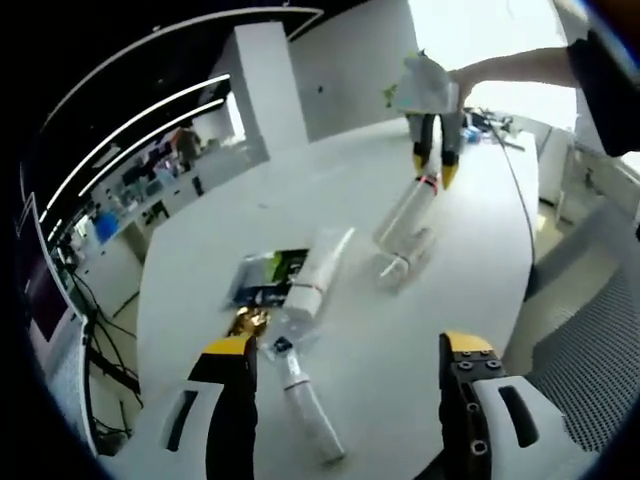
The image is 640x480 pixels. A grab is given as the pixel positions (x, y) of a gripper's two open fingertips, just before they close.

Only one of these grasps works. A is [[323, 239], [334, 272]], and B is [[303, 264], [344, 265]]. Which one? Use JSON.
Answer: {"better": "B", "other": "too_narrow"}

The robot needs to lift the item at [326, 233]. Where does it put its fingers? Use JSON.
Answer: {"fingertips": [[287, 289], [347, 272]]}

